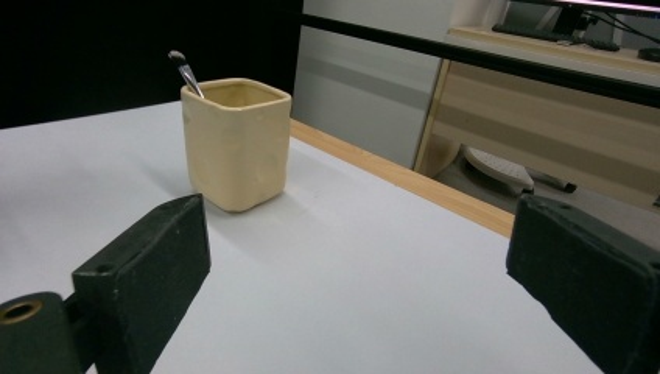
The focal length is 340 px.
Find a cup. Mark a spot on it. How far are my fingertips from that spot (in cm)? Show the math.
Where the fingertips would meet: at (356, 206), depth ≈ 11.2 cm
Cup: at (237, 125), depth ≈ 27.9 cm
Ahead = object depth - fingertip depth = 27.9 - 11.2 = 16.7 cm
Right of the fingertips ≈ -8.5 cm
Down from the fingertips ≈ -5.7 cm
Total distance = √(ahead² + right² + down²) = √(16.7² + (-8.5)² + (-5.7)²) = 19.6 cm
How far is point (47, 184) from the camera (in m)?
0.34
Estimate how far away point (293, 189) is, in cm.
38.5
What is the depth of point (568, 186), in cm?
179.9
